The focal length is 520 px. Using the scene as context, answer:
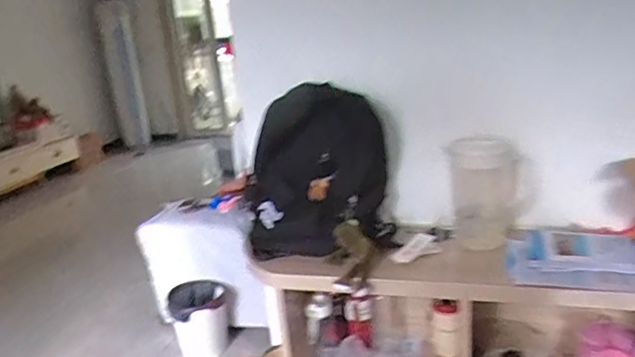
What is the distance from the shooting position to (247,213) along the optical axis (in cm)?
127.4

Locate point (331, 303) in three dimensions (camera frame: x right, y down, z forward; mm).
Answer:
(36, 314, 1318)

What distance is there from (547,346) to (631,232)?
1.149ft

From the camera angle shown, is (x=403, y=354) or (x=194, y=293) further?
(x=194, y=293)

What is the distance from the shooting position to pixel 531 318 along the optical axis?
134.0cm

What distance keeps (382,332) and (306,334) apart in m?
0.23

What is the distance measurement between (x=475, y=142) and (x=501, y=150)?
64 mm

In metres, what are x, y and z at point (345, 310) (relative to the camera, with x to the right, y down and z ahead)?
(0.075, 0.351, 1.396)

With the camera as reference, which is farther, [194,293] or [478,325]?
[194,293]

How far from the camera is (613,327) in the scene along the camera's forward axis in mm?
1238

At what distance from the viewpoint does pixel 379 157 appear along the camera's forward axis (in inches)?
48.68

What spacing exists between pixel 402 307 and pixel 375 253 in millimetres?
258

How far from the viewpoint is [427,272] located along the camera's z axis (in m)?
1.12

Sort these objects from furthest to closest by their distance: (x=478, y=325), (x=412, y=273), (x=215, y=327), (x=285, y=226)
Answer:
(x=215, y=327) > (x=478, y=325) > (x=285, y=226) > (x=412, y=273)

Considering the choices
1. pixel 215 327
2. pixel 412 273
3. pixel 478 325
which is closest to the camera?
pixel 412 273

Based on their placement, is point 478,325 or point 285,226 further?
point 478,325

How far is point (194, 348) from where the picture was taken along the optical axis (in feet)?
7.40

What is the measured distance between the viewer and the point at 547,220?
4.722 feet

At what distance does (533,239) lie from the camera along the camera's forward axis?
1.20 m

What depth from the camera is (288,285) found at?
1.18 meters

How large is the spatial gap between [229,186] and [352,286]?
180.1 centimetres

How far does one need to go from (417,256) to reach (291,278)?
293 mm

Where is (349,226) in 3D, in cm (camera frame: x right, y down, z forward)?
(6.9, 10.5, 113.9)
